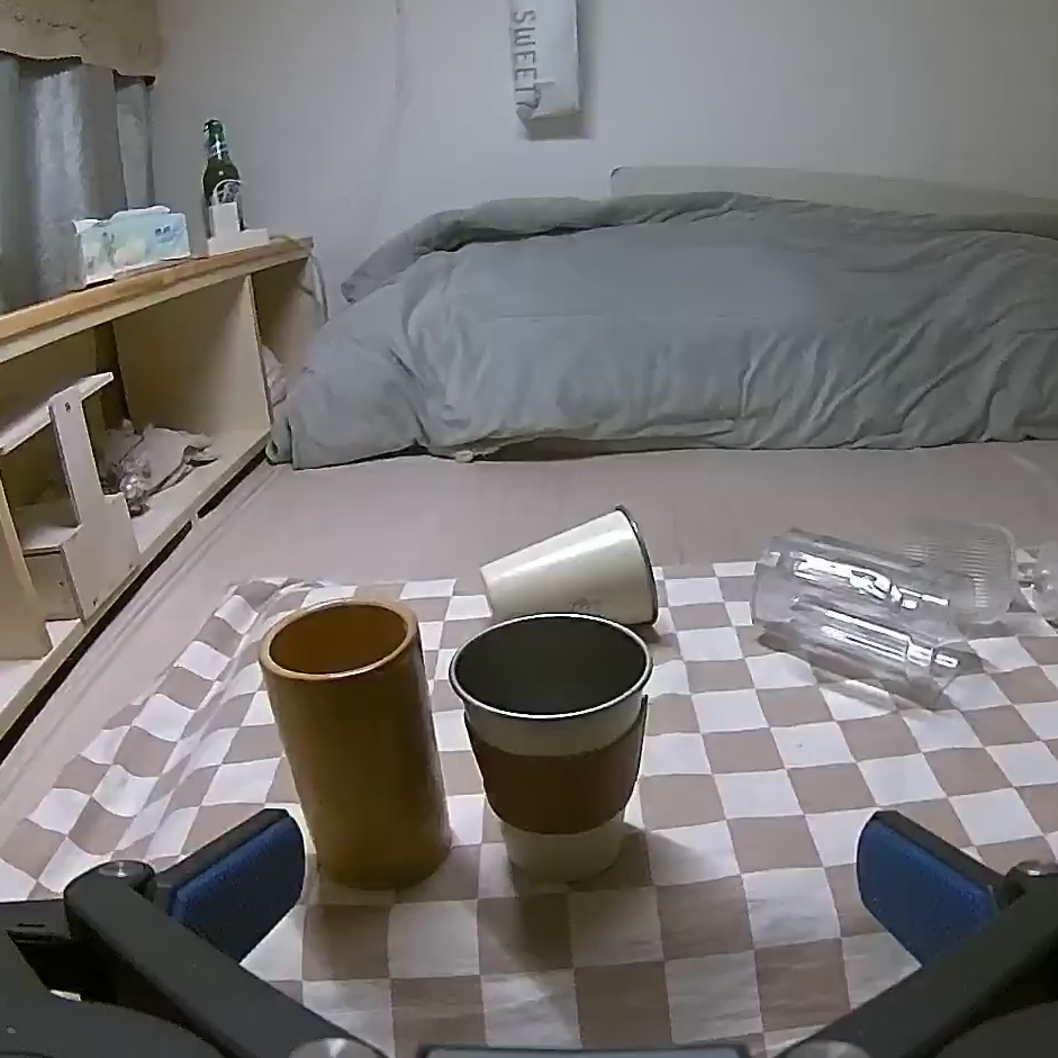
Which of the two, the grey duvet or the brown tumbler seen at (x=354, y=737), is further from the camera?
(a) the grey duvet
(b) the brown tumbler
(a) the grey duvet
Do you know how wide the brown tumbler seen at (x=354, y=737) is?
(a) 12.6 cm
(b) 24.2 cm
(c) 6.6 cm
(c) 6.6 cm
Estimate the camera's range to the bottle.
(a) 120.5 cm
(b) 242.1 cm
(a) 120.5 cm
Tell me how long the brown tumbler seen at (x=354, y=737) is, end to end.
(a) 25.6 cm
(b) 13.7 cm
(b) 13.7 cm
